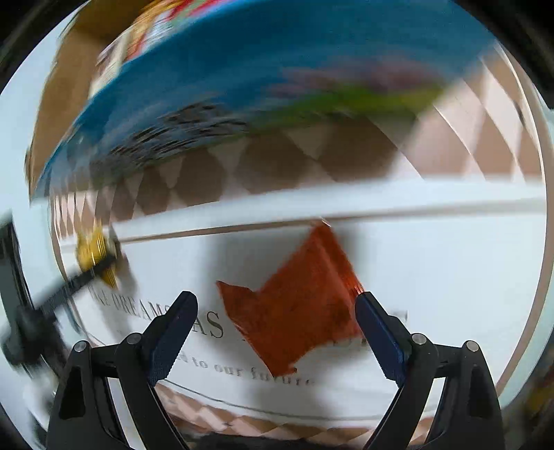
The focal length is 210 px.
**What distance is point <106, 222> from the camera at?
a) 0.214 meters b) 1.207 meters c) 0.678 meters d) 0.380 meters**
a)

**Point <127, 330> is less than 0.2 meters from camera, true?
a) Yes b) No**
b)

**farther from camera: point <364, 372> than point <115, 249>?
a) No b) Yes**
a)

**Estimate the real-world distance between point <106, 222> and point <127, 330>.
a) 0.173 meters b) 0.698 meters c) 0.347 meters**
a)

